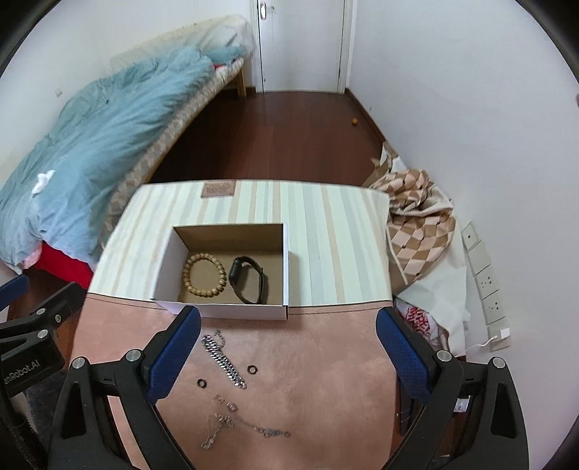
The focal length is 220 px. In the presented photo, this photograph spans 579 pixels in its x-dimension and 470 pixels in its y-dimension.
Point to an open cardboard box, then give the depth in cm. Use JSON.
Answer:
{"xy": [286, 260], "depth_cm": 27.6}

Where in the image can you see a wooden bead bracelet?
[205, 275]

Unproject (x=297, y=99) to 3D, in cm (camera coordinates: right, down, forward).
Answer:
(8.6, -138.0, 178.8)

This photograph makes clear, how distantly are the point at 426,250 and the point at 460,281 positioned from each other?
0.173 meters

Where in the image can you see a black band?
[250,280]

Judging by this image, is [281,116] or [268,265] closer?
[268,265]

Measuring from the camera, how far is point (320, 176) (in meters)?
1.147

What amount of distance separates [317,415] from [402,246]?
61.0cm

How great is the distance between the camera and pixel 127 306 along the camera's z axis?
306 millimetres

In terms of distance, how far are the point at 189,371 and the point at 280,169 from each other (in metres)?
1.102

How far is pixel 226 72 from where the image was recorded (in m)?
1.158

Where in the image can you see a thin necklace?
(271,432)

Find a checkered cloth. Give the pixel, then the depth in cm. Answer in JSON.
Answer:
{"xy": [416, 221], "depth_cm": 69.6}

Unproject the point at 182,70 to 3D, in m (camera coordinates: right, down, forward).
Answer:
(-0.569, -0.946, 0.823)

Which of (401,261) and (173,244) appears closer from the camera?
(173,244)

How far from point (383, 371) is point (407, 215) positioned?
0.607 m

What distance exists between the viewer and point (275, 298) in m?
0.319

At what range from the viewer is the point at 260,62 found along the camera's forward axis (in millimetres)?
1636

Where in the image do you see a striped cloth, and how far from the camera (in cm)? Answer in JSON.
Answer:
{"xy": [326, 224], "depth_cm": 39.7}

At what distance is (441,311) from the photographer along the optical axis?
52.2 centimetres

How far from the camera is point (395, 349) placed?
0.270 ft

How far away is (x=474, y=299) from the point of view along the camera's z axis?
538 mm

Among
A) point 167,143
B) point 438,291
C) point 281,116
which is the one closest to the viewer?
point 438,291
